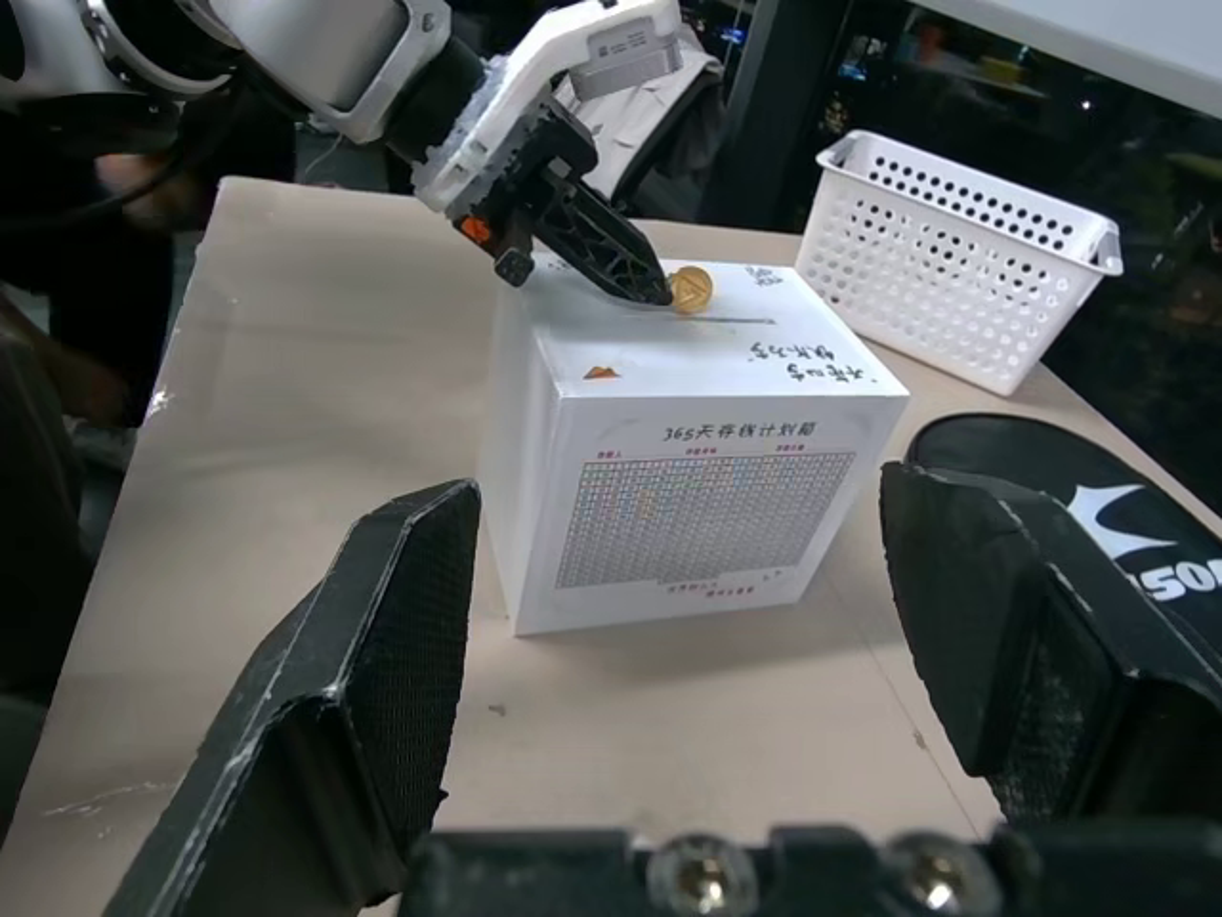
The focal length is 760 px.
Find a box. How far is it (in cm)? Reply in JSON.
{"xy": [676, 463], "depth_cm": 31.5}
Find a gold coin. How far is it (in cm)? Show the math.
Location: (690, 281)
Opposite edges: (692, 266), (692, 314)
Size in pixels = 314 - 266 = 48 px
Real size ≈ 2.2 cm
Depth = focal length × real size / size in pixels = 760 × 2.2 / 48 = 34.8 cm
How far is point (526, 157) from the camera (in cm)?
27.9
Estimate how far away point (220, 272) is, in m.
0.557
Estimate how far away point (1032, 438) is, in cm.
53.0
